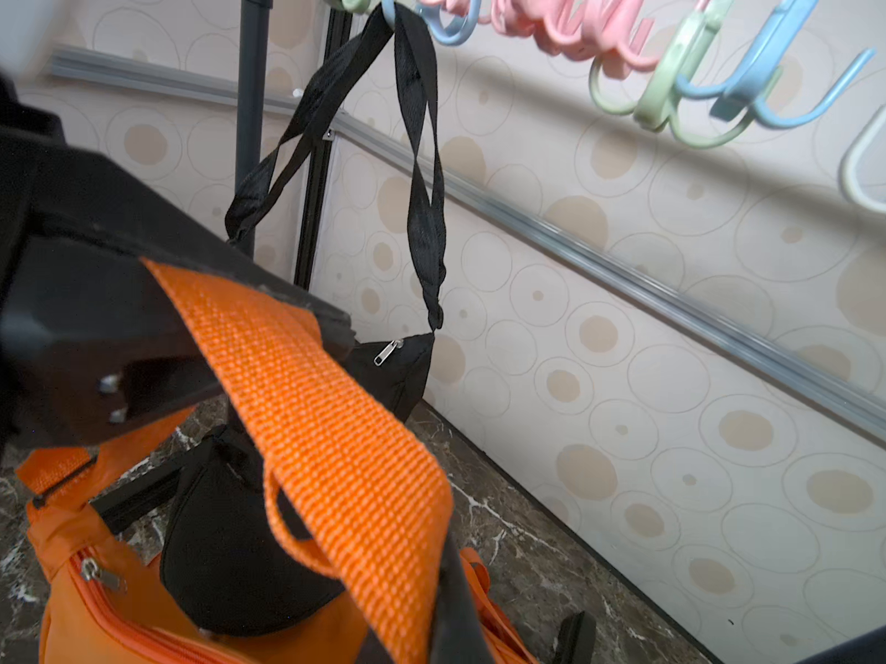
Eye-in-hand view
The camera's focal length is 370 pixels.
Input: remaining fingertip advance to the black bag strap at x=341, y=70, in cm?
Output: 24.4 cm
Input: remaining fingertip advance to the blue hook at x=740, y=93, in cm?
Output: 11.9 cm
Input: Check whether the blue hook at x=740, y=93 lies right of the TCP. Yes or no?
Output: Yes
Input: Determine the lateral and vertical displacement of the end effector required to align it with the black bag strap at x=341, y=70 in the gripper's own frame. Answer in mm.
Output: 59 mm left; 123 mm up
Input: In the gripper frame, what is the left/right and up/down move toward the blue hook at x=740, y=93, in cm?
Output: 13.1 cm right; 10.1 cm up
